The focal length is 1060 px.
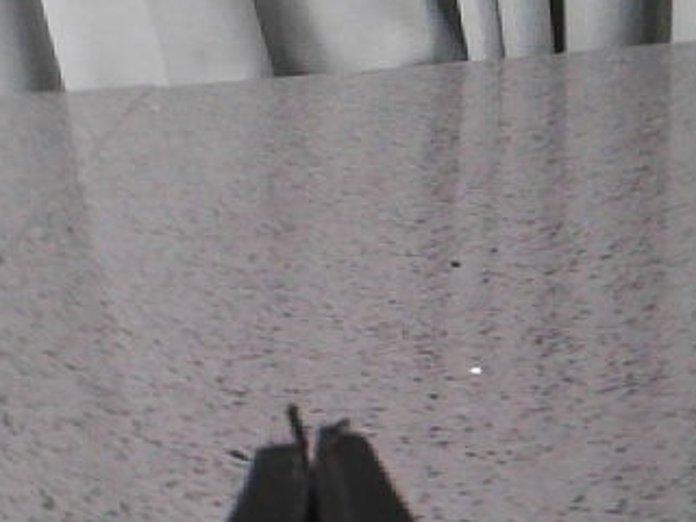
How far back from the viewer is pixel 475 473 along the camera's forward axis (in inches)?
10.69

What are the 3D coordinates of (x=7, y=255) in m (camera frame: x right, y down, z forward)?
(-0.137, -0.002, 0.424)

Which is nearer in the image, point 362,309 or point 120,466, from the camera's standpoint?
point 120,466

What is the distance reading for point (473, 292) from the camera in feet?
1.17

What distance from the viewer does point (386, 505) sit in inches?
3.82

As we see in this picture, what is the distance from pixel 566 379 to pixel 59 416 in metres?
0.15

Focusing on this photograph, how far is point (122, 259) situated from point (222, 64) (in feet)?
0.77

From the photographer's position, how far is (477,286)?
0.36 m

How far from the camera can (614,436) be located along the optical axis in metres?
0.28

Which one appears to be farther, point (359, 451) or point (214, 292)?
point (214, 292)

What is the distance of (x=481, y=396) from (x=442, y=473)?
35mm

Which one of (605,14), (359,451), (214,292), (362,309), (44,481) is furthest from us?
(605,14)

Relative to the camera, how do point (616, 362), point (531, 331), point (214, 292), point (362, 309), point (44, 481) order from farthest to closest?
1. point (214, 292)
2. point (362, 309)
3. point (531, 331)
4. point (616, 362)
5. point (44, 481)

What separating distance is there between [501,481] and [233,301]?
135 mm

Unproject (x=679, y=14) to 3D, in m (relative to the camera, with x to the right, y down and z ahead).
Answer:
(0.183, -0.137, 0.593)

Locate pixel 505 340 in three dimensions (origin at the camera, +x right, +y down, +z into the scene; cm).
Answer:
(4.8, 2.4, 32.7)

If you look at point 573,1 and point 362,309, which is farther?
point 573,1

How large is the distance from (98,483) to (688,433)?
154 mm

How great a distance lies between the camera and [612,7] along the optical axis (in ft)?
1.96

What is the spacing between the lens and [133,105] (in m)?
0.59

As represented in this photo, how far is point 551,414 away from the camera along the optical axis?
0.952 feet

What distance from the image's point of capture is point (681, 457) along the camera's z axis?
269 mm

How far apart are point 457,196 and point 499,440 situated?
164 millimetres
